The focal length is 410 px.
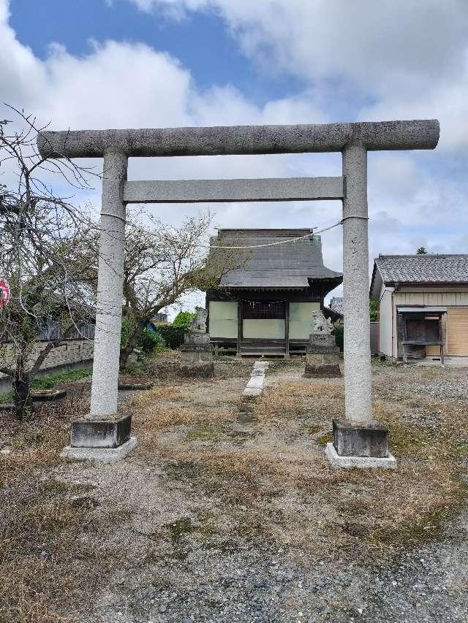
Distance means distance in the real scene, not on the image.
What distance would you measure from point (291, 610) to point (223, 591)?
0.41 meters

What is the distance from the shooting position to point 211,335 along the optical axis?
18.3 metres

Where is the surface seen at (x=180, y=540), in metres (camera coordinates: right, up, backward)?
(-0.39, -1.66, -2.95)

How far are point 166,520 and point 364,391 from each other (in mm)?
2535

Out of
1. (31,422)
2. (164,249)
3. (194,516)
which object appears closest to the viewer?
(194,516)

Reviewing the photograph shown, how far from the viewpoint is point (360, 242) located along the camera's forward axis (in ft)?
15.3

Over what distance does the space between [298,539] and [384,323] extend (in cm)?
1611

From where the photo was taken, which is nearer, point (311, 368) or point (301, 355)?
point (311, 368)

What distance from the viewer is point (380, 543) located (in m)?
2.89

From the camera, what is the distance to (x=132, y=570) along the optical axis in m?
2.56

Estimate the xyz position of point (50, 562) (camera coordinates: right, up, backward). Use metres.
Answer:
(-1.16, -1.60, -2.58)

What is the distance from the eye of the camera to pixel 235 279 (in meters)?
17.8

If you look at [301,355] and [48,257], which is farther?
[301,355]

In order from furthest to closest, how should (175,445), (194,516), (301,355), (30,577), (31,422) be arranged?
(301,355), (31,422), (175,445), (194,516), (30,577)

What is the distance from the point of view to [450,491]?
12.3 ft

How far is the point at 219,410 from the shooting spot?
24.4 feet

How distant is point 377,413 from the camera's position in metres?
7.00

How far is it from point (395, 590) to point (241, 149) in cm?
446

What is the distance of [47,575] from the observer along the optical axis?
8.00 ft

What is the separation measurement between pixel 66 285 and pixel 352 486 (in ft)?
10.3

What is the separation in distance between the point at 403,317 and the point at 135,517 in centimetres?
1430

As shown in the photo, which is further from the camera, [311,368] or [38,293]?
[311,368]

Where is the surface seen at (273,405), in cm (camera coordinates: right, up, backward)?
(74, -177, -765)
